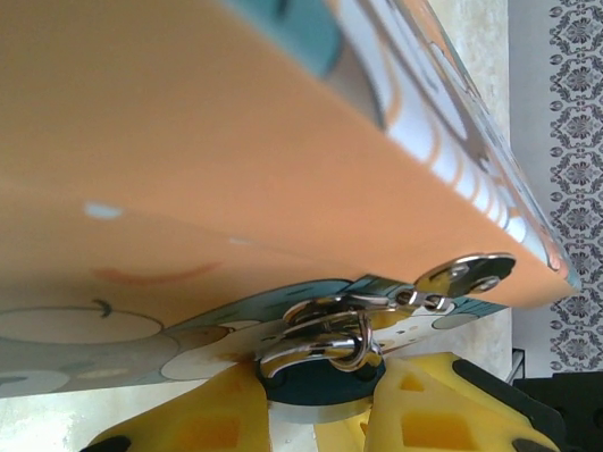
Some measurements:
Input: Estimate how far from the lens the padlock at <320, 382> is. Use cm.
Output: 8.2 centimeters
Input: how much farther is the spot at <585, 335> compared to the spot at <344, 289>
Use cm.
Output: 51.7 centimeters
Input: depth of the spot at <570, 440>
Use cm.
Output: 14.5 centimeters
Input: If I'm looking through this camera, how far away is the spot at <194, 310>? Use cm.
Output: 6.6 centimeters
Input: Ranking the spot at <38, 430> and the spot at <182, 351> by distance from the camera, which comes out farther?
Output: the spot at <38, 430>
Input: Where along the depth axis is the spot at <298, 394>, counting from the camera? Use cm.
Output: 8.0 centimeters
